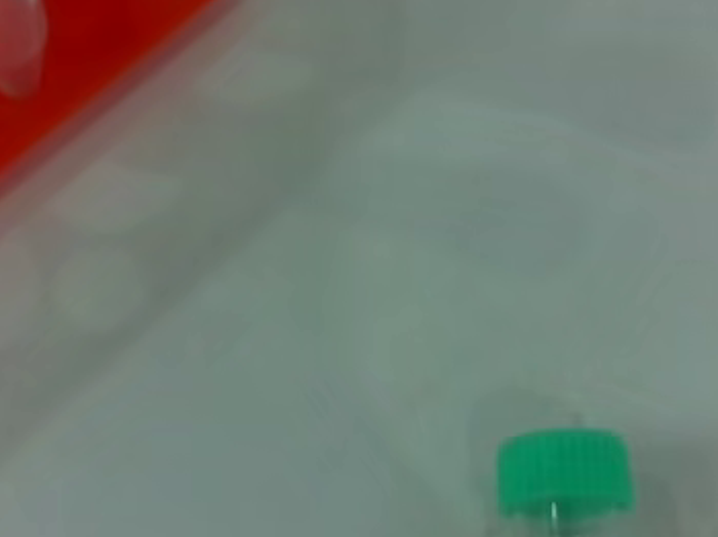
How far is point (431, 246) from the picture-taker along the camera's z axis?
22.4cm

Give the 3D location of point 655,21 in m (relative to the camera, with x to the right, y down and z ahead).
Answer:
(0.057, -0.047, 0.247)

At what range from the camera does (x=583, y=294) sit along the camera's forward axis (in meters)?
0.224

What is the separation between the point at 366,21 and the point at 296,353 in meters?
0.068

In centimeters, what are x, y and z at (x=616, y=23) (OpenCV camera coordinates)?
(4.9, -4.7, 24.6)

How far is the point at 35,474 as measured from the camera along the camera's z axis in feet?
0.663

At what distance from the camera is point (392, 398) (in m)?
0.213

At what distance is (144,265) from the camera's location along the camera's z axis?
218mm

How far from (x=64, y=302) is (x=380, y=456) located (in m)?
0.061

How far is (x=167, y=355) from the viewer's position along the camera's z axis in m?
0.212

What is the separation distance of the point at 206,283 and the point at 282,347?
0.018 m

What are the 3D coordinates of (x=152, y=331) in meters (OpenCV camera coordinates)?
(-0.036, 0.011, 0.214)

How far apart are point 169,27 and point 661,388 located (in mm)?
110

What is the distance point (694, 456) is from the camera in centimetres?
21.4

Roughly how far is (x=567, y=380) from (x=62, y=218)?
0.093 metres

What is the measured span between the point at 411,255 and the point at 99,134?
6.1cm

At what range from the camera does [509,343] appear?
219mm

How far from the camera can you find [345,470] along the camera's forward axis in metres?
0.207
